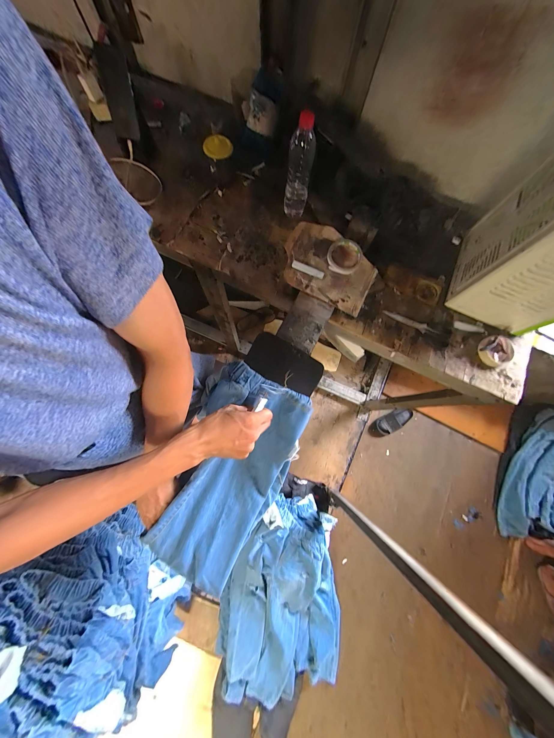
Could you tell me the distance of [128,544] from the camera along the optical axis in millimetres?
736

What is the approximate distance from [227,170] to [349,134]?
1.100 ft

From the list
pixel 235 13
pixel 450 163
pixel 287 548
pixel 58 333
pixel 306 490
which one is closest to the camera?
pixel 58 333

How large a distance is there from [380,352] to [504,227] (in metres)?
0.404

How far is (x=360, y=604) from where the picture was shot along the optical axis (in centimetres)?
129.2

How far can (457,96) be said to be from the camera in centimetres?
56.3

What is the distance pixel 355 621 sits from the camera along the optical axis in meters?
1.299

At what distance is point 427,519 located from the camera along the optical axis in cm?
135.4

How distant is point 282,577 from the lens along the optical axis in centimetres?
110.3

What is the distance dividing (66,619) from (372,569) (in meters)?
1.325

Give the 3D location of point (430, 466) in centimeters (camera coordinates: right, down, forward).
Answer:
(93.2, 59.0, 143.9)

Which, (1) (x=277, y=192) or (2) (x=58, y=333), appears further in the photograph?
(1) (x=277, y=192)

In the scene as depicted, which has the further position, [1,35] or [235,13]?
[235,13]

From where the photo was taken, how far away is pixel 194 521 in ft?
1.517

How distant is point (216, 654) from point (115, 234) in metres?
1.844

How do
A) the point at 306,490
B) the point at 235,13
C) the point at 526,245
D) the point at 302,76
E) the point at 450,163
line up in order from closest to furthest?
the point at 526,245 < the point at 235,13 < the point at 302,76 < the point at 450,163 < the point at 306,490

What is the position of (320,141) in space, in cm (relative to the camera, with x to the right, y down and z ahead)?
(10.7, -56.0, 58.2)

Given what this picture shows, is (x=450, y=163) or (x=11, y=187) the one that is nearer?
(x=11, y=187)

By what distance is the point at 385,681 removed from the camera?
1.202 meters

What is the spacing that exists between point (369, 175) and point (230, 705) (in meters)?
2.190

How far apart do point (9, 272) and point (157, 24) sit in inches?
42.93

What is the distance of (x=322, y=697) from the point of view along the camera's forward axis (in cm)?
121.5

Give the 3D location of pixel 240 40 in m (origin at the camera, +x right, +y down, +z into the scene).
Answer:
(-0.091, -0.824, 0.595)
